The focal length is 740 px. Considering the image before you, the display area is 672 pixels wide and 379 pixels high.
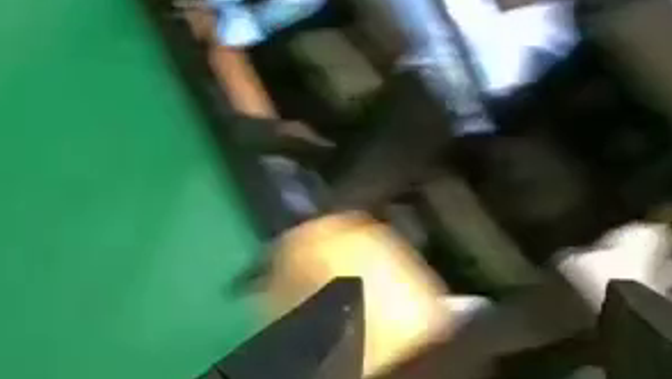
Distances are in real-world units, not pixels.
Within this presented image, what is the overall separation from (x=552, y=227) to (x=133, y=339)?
0.342 meters

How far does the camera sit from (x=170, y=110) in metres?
0.656

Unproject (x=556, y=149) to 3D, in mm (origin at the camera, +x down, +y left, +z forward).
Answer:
(-13, -71, 232)

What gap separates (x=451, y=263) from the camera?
0.240 metres

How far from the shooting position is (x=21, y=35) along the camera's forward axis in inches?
19.79

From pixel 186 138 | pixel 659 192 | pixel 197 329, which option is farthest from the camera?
pixel 186 138

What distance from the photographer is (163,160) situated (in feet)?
2.009

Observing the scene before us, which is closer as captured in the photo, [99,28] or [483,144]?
[483,144]

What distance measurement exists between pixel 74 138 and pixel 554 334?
383 millimetres

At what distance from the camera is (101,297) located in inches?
19.01

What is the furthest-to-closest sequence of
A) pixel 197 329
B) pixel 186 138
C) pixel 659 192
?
pixel 186 138
pixel 197 329
pixel 659 192

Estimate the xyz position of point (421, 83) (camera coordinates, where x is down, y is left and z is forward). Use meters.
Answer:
(-0.035, -0.028, 0.241)

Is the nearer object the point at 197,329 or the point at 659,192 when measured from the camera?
the point at 659,192

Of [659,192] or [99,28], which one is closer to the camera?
[659,192]

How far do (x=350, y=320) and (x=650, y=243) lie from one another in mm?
164

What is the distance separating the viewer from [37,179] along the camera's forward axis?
18.39 inches

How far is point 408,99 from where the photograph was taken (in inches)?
9.47

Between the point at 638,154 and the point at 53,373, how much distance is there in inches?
13.30

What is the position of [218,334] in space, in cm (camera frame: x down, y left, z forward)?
(11.5, 9.2, 59.4)

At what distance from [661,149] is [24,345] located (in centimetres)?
34.1

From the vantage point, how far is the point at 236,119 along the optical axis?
0.719 m

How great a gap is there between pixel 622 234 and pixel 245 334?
451mm

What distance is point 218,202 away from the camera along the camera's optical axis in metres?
0.676
